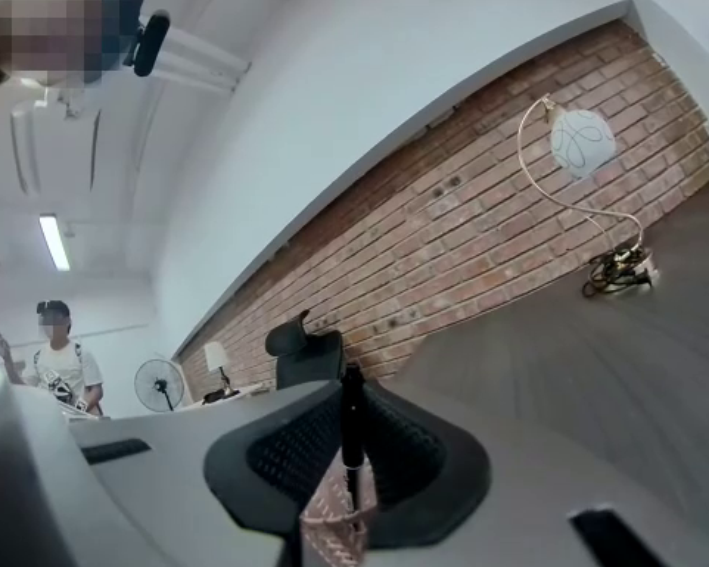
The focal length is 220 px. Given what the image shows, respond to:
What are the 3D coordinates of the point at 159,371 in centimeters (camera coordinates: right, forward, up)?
(-321.7, 288.2, -150.0)

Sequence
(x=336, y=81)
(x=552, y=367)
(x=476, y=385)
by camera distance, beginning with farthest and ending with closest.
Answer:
(x=336, y=81)
(x=476, y=385)
(x=552, y=367)

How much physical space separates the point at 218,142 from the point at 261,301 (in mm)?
1284

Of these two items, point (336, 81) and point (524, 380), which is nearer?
point (524, 380)

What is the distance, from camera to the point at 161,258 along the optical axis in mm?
2589

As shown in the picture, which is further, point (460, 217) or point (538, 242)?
point (460, 217)

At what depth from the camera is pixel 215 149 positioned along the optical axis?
140.4cm

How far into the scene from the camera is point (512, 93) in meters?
0.514

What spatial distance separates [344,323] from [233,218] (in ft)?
3.177

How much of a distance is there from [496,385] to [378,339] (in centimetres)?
66.7

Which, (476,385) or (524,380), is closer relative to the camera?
(524,380)

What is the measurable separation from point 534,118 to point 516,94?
111 mm

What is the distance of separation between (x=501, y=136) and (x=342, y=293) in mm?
884

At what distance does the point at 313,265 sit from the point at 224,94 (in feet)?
5.251

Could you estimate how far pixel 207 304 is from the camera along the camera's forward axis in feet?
5.451

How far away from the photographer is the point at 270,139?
1.019 m

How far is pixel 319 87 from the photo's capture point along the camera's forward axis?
80.5 cm

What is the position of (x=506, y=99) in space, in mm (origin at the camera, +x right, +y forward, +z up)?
(525, 531, 632)

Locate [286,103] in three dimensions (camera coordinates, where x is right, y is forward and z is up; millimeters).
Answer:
(-358, 929, 931)

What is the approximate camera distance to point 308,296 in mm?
1140

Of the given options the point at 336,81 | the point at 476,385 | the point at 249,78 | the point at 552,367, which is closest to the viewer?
the point at 552,367

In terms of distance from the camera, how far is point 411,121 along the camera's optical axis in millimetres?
630

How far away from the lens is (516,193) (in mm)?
581
